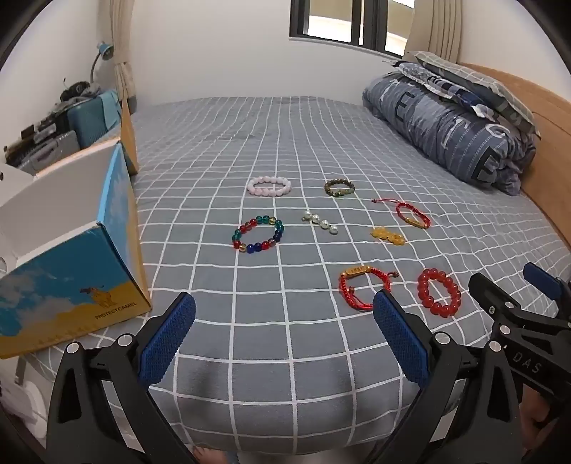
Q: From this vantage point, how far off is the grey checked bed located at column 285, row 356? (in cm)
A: 16.3 cm from the camera.
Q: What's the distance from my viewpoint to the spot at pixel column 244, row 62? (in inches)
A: 36.5 in, roughly.
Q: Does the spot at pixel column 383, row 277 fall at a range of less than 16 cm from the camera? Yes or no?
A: No.
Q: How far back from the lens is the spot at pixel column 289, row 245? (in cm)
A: I'd say 27.3 cm.
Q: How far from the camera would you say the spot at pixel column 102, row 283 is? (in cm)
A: The spot at pixel column 102, row 283 sits about 13.8 cm away.
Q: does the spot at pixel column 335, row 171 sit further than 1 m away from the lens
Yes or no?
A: No.
